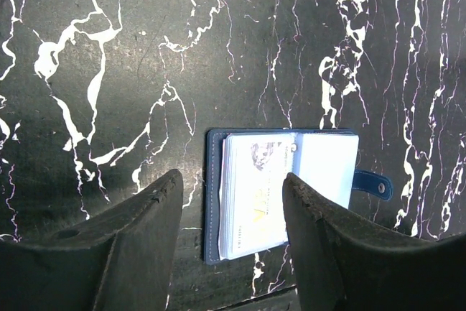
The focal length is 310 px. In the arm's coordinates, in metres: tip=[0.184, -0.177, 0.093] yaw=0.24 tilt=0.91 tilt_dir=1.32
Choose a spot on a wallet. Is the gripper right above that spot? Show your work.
Wallet: at (253, 156)
Going straight down, the gripper lands at: (173, 156)
Offset right in the picture ≈ 0.058 m
Offset up in the picture ≈ -0.002 m
Picture right, in the arm's axes = (cos(yaw), sin(yaw)) = (cos(0.24), sin(0.24)) = (0.971, 0.238)
Picture up, in the arm's axes = (-sin(yaw), cos(yaw)) = (-0.238, 0.971)
Move = offset right × picture right + offset up × picture up = 0.058 × (0.971, 0.238) + (-0.002) × (-0.238, 0.971) = (0.057, 0.012) m
Goal = tip + move = (0.184, -0.177) + (0.057, 0.012) = (0.241, -0.165) m
Length of the move = √(0.057² + 0.012²) = 0.058 m
Lined up (within 0.02 m)? 0.058 ≥ 0.02, so no
